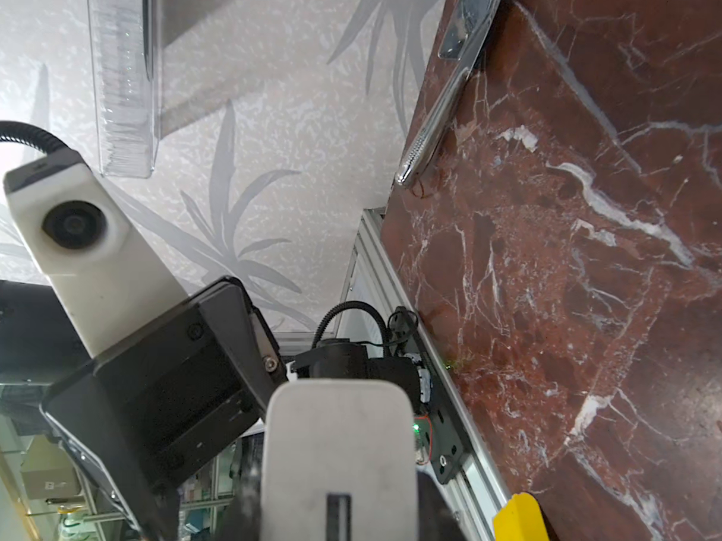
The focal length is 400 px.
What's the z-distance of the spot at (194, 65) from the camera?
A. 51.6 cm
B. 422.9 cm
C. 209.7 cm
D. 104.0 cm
A
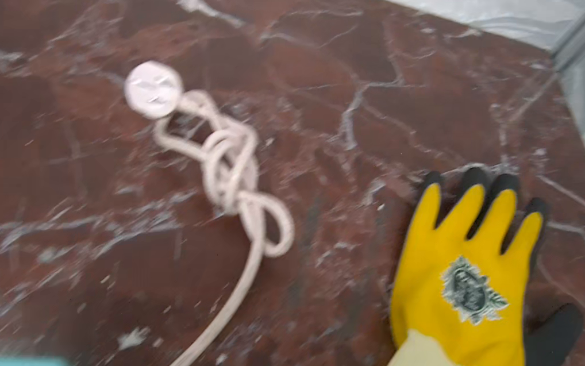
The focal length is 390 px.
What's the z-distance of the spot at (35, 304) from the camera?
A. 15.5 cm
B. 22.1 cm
B
